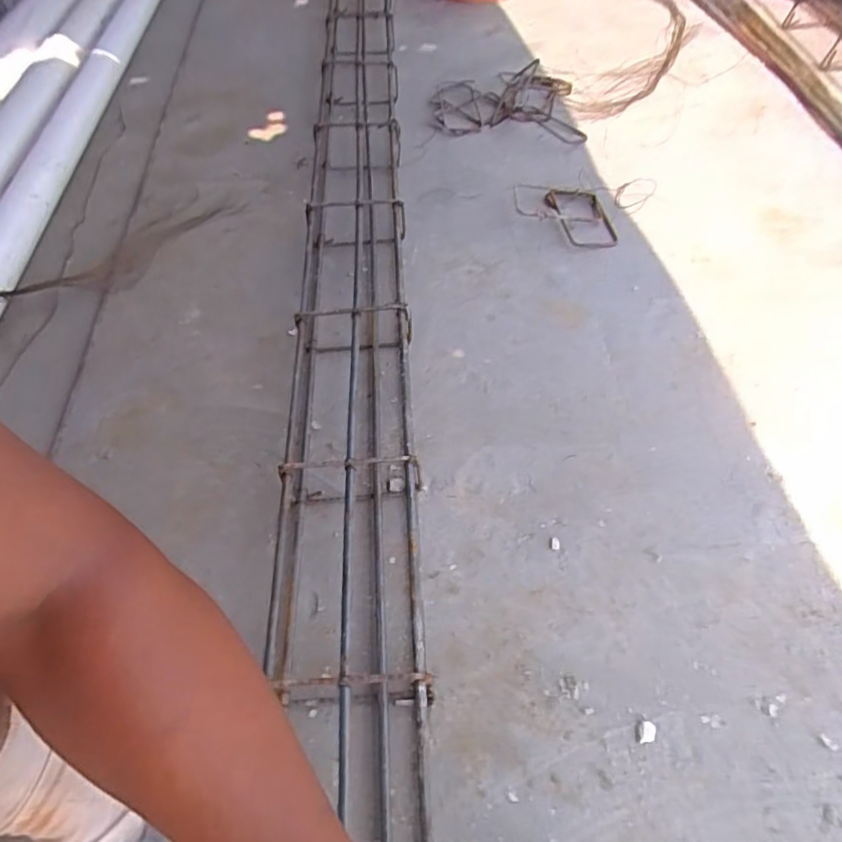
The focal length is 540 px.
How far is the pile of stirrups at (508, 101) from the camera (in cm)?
111.5
